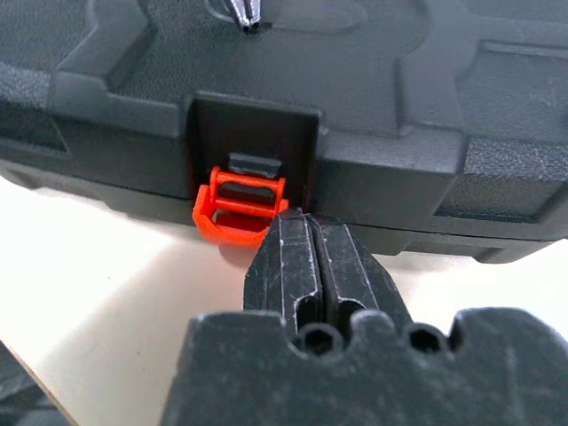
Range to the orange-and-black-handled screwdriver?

No orange-and-black-handled screwdriver in this image.

In terms of depth, which comes first from the camera: point x=435, y=246 or point x=312, y=194?

Point x=312, y=194.

Give the pixel coordinates of a small orange latch.

x=238, y=213

